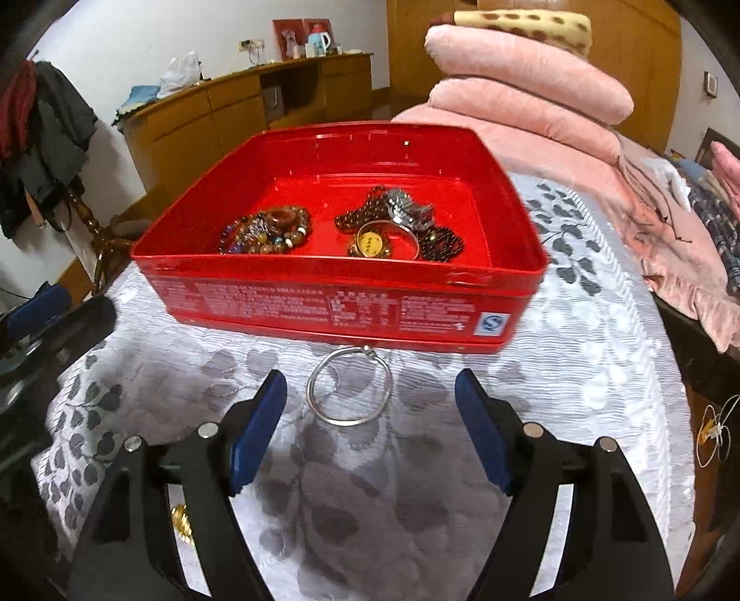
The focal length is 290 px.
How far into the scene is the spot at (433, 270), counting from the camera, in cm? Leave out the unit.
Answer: 11.5
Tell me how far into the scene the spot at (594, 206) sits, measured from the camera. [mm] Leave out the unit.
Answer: 276
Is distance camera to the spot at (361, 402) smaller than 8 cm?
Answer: No
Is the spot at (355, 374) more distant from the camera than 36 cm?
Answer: No
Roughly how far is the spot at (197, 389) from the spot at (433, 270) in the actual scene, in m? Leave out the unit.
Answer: 0.156
